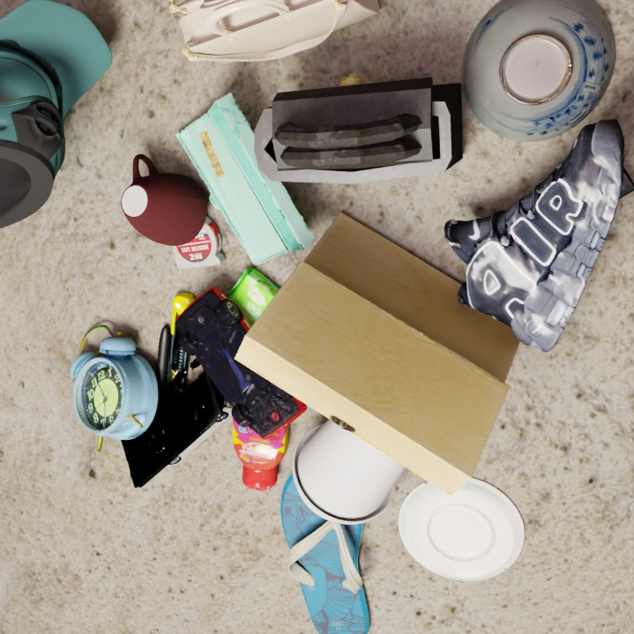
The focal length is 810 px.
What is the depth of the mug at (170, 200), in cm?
94.9
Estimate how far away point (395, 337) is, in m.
0.81
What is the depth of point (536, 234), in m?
0.77
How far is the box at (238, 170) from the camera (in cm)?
92.6
